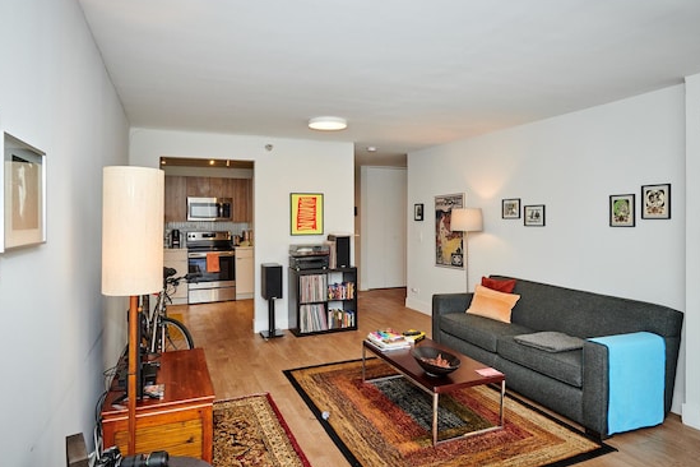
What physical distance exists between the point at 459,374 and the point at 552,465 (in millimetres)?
758

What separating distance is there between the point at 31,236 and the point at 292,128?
152 inches

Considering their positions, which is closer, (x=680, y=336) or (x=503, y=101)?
(x=680, y=336)

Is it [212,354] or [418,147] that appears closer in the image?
[212,354]

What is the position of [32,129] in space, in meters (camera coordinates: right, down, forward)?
(-1.09, -0.36, 1.45)

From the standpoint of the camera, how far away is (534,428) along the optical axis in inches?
121

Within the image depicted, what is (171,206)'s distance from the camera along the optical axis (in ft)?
25.3

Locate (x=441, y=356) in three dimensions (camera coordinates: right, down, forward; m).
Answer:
(0.71, 0.95, 3.27)

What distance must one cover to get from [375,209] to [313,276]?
11.8ft

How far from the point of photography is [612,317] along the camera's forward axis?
143 inches

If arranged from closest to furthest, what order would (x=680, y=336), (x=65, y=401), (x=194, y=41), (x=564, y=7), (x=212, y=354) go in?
(x=65, y=401), (x=564, y=7), (x=194, y=41), (x=680, y=336), (x=212, y=354)

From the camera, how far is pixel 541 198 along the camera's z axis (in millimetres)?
4644

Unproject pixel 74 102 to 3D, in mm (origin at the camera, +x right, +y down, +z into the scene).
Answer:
(-1371, -651, 2105)

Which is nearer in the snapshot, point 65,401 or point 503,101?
point 65,401

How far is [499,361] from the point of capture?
3.82 metres

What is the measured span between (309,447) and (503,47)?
2.87 meters

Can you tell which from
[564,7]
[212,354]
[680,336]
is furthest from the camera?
[212,354]

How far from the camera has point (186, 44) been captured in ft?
8.52

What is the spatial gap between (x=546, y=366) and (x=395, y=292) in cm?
525

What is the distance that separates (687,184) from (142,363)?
4.04 meters

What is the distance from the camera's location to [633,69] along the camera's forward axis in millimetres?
3043

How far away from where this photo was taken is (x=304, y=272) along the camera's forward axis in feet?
18.3

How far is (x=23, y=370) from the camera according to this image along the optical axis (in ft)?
4.26
